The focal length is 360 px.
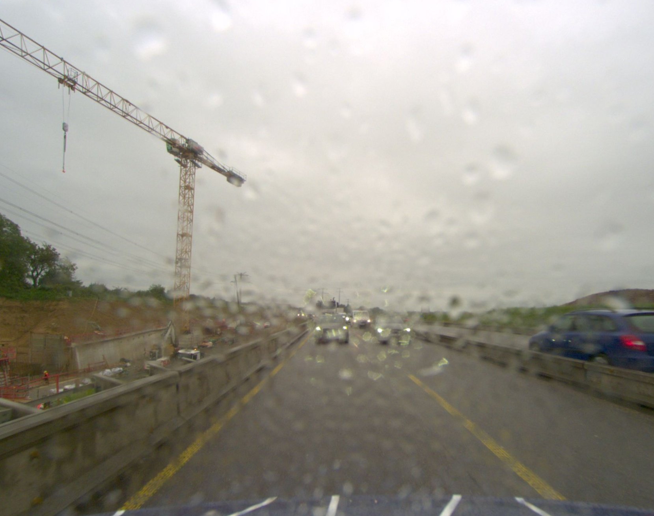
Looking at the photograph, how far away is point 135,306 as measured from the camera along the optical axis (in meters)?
79.8

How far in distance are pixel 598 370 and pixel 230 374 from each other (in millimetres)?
7650

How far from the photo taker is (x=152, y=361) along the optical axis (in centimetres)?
4196

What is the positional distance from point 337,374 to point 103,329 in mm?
63075

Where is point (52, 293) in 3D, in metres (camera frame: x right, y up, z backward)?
(-47.39, -6.35, -63.28)

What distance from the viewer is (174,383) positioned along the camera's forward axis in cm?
458

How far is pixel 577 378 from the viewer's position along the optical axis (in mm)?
6627

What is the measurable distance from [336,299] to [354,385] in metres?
39.9

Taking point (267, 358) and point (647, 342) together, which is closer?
point (647, 342)

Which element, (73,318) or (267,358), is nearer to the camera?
(267,358)

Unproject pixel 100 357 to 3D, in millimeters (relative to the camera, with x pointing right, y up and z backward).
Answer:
(-33233, -14621, -52022)

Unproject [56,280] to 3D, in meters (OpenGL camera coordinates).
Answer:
(-59.21, -5.37, -80.78)

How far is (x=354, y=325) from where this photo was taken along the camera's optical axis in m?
36.1

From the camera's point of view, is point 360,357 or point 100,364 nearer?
point 360,357

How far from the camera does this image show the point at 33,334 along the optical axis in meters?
48.6

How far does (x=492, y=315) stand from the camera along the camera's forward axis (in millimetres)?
43542

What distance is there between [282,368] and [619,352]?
323 inches

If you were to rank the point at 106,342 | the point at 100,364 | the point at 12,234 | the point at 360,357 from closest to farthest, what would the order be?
the point at 360,357 → the point at 100,364 → the point at 106,342 → the point at 12,234

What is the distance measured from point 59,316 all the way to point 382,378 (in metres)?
64.6

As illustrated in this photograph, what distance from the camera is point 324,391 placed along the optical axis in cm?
713

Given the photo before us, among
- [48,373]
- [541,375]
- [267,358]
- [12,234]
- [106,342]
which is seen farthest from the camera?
[12,234]

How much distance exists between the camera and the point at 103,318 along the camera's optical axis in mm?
63687

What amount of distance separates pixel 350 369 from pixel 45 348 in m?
55.2
